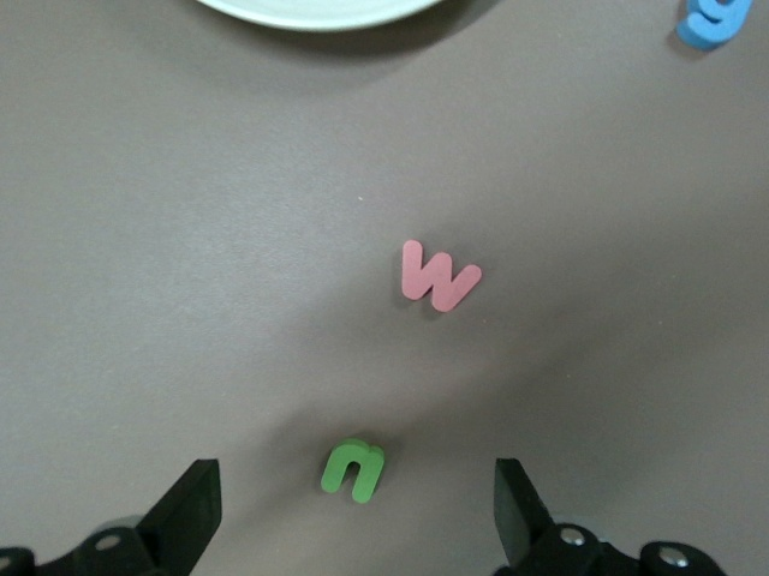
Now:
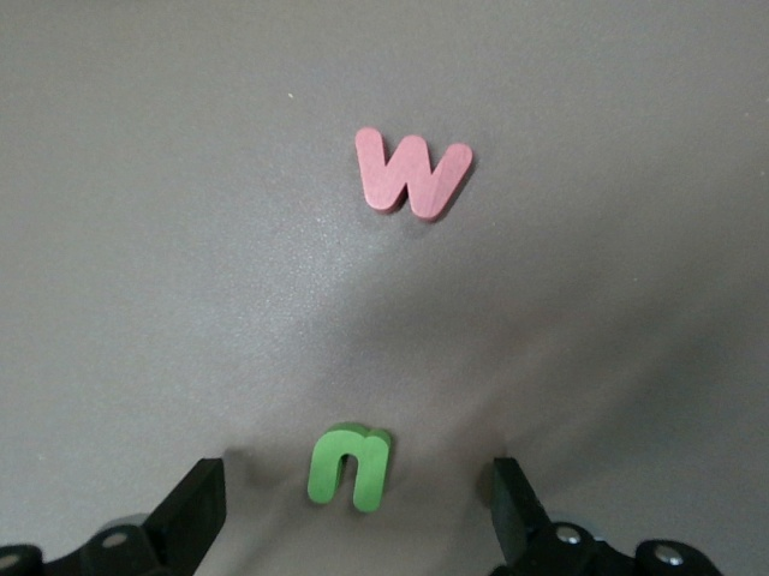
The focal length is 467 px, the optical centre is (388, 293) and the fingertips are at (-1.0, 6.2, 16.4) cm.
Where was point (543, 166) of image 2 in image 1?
[527, 289]
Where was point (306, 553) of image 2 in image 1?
[310, 525]
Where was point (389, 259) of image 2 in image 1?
[408, 331]
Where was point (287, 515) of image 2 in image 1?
[299, 496]
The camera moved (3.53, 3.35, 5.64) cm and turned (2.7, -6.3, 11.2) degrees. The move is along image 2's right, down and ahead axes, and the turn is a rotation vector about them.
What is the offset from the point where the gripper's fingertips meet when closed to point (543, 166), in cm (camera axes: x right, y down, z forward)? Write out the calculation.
Same point in image 1: (527, 289)
Lens distortion: small
Without the rotation = (527, 289) rotated by (-2.7, 6.3, -11.2) degrees = (583, 278)
Disparity in y = 278 - 166 = 112 px
Pixels from centre = 278 - 293 = -15 px
Depth = (focal length * move down - pixels from centre * move ahead) / disparity = (467 * 3.35 - (-15) * 5.64) / 112 = (1564.45 - (-84.6)) / 112 = 1649.05 / 112 = 14.7 cm
Right of the camera = (x - centre x) * depth / focal length = (543 - 388) * 14.7 / 467 = 4.9 cm
Down from the camera = (y - centre y) * depth / focal length = (166 - 293) * 14.7 / 467 = -4.0 cm
From the fingertips = (right, down, depth) - fingertips = (4.9, -4.0, 14.7) - (-1.0, 6.2, 16.4) = (5.9, -10.2, -1.7) cm
Between the fingers? no
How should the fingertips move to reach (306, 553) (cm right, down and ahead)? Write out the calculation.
Same point in image 1: (310, 525)
Lens distortion: small
Without the rotation = (310, 525) rotated by (-2.7, 6.3, -11.2) degrees = (410, 557)
Disparity in x = 410 - 306 = 104 px
Pixels from centre = 410 - 388 = 22 px
Depth = (focal length * move right - pixels from centre * move ahead) / disparity = (467 * 3.53 - 22 * 5.64) / 104 = (1648.51 - 124.08) / 104 = 1524.43 / 104 = 14.7 cm
Right of the camera = (x - centre x) * depth / focal length = (306 - 388) * 14.7 / 467 = -2.6 cm
Down from the camera = (y - centre y) * depth / focal length = (553 - 293) * 14.7 / 467 = 8.2 cm
From the fingertips = (right, down, depth) - fingertips = (-2.6, 8.2, 14.7) - (-1.0, 6.2, 16.4) = (-1.6, 2.0, -1.7) cm
Between the fingers? no
